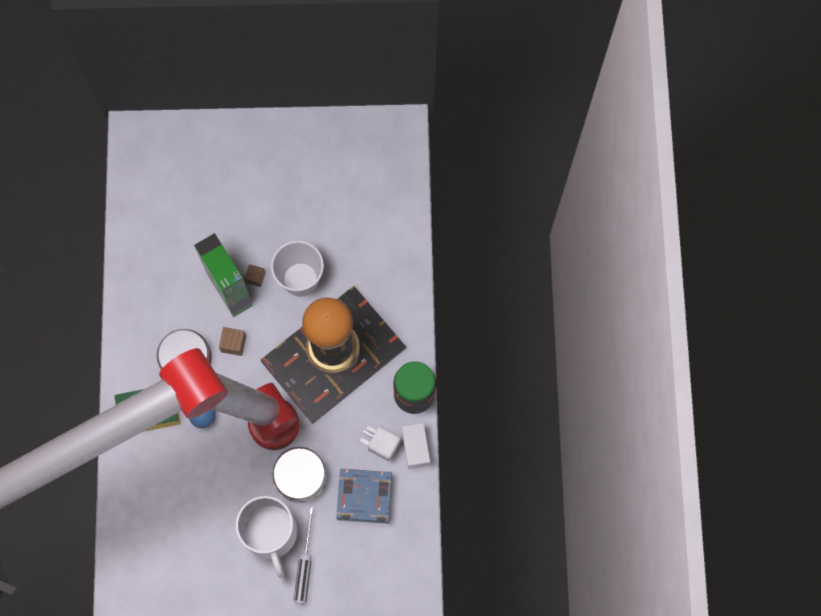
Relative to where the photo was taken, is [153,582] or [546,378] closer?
[153,582]

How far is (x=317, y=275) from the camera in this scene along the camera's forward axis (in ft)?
7.909

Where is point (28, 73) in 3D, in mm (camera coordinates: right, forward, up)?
(-879, 3392, 540)

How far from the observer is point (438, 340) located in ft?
10.600

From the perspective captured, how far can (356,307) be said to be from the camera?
2399 millimetres

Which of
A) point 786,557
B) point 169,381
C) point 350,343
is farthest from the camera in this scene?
point 786,557

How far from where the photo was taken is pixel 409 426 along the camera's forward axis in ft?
7.628

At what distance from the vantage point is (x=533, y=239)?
3.292 m

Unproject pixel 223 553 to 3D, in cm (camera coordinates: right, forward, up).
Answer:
(-29.3, 230.8, -38.3)

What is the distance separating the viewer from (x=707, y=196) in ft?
10.893

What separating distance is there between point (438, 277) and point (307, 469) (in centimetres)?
103.7

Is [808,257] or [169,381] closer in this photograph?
[169,381]

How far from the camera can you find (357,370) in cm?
237.2

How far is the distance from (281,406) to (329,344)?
13.2cm

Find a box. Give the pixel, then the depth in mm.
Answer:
(224, 274), 2255 mm

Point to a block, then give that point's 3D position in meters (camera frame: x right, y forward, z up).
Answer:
(232, 341), at (-0.284, 2.361, -0.053)

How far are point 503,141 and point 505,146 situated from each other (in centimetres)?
1.3

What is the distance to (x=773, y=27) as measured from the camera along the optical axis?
343.0 cm

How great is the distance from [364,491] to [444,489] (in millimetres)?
857
